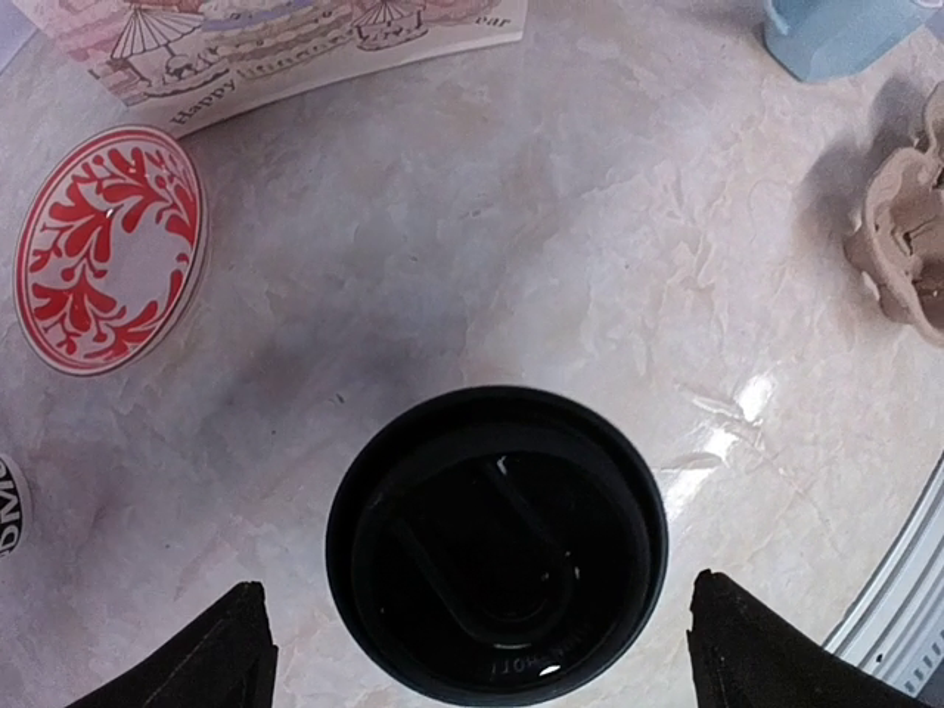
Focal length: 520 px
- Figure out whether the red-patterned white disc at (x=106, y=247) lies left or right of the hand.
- left
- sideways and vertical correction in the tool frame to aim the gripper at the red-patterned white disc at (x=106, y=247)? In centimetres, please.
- left 19.2 cm, up 4.0 cm
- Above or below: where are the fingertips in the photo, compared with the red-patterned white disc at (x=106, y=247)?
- below
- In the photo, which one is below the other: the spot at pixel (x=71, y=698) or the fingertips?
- the spot at pixel (x=71, y=698)
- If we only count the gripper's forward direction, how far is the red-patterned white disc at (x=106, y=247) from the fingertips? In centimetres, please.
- 16.3 cm
